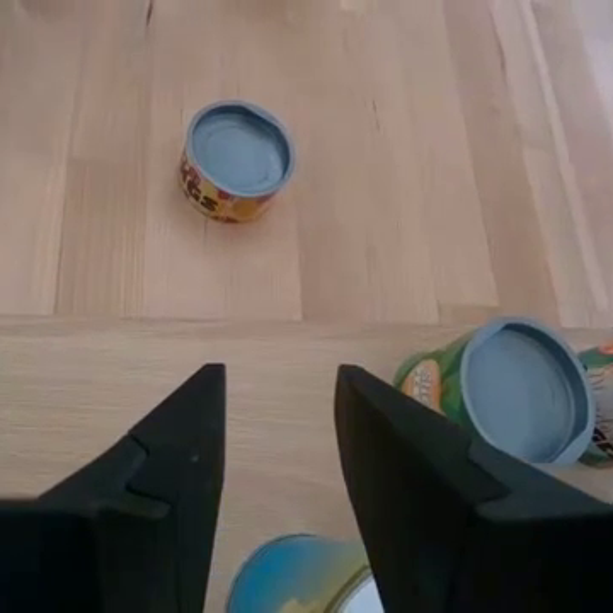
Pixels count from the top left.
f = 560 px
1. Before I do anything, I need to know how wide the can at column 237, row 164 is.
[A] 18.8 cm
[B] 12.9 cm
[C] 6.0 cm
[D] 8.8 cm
[C] 6.0 cm
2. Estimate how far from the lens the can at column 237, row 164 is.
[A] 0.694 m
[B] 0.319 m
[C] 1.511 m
[B] 0.319 m
